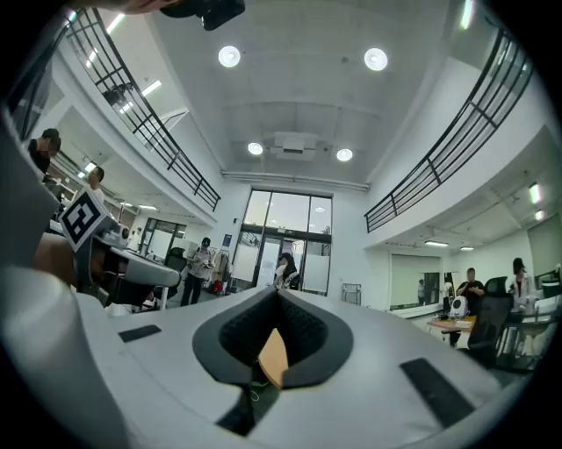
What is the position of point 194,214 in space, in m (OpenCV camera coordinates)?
(-2.565, -0.269, 3.732)

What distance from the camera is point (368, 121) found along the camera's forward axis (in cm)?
300.2

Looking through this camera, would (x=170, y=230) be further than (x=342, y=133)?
Yes

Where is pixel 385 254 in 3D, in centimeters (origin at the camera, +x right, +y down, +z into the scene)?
(377.6, 110.3, 377.4)

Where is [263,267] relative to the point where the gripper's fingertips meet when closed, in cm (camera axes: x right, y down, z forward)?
(-43.3, 141.9, 417.7)

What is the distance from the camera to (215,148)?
4.172 m

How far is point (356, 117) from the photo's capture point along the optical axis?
3.028 m

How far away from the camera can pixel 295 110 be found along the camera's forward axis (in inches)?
128.82

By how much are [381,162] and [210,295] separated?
6.534 meters

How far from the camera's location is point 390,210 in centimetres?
295.9

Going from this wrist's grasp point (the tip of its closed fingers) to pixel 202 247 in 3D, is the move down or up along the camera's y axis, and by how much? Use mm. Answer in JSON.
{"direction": "down", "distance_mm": 408}

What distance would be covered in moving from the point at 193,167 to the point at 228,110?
2253 millimetres

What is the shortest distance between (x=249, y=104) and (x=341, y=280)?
6.186 m

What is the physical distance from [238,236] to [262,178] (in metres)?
2.374

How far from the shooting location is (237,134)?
4268 millimetres

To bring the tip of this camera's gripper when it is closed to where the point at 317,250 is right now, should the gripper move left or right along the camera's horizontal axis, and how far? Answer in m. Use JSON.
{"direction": "right", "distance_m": 1.383}

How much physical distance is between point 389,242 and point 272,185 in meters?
4.725

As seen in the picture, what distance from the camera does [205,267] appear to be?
2.175 meters

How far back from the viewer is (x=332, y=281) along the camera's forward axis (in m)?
3.796

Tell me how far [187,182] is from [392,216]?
18.926 feet

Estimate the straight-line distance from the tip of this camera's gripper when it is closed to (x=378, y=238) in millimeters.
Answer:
4221

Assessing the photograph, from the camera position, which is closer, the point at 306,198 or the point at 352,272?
the point at 352,272

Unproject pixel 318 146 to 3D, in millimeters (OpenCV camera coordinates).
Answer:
(1477, -2766, 4243)

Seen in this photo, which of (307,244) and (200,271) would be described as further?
(307,244)

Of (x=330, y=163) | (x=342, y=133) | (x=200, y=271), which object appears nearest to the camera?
(x=200, y=271)

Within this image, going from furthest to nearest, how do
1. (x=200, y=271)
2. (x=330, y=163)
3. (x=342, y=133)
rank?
(x=330, y=163) > (x=342, y=133) > (x=200, y=271)

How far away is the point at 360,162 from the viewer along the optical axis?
4425 millimetres
